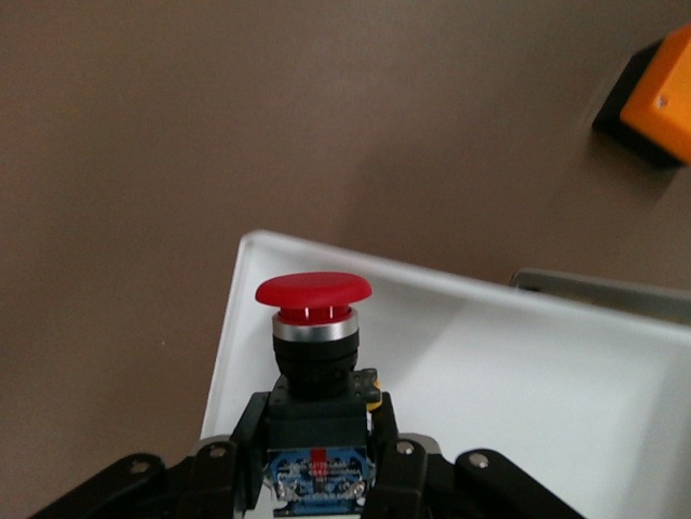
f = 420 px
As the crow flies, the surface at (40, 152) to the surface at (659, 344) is 0.419 metres.
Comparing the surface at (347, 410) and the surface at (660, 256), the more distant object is the surface at (660, 256).
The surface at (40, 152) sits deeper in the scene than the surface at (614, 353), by 0.127 metres.
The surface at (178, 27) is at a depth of 0.316 metres.
